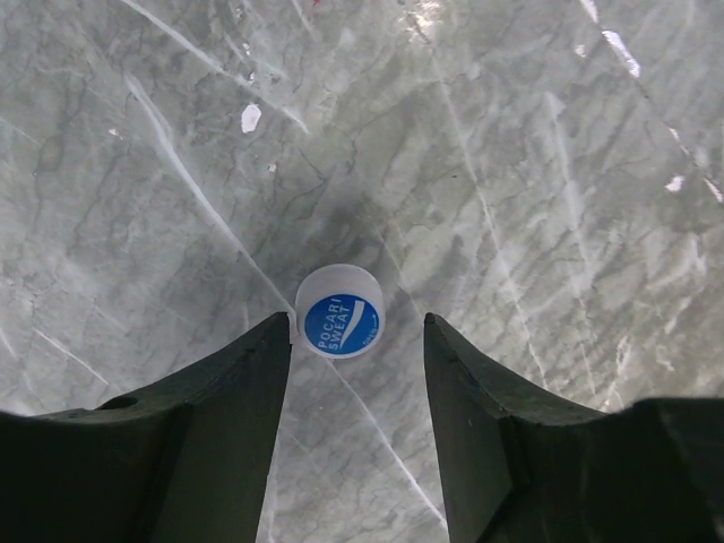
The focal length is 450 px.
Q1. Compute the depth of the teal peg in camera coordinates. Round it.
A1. no teal peg in this image

Q2. What's the range from the camera to the blue-topped white cap? Round it.
A2. approx. 13 centimetres

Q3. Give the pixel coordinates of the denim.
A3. not in the image

Q4. Determine whether the spot at pixel 43,121 is located at a distance greater than 20 centimetres from the camera. Answer yes or no.
A4. no

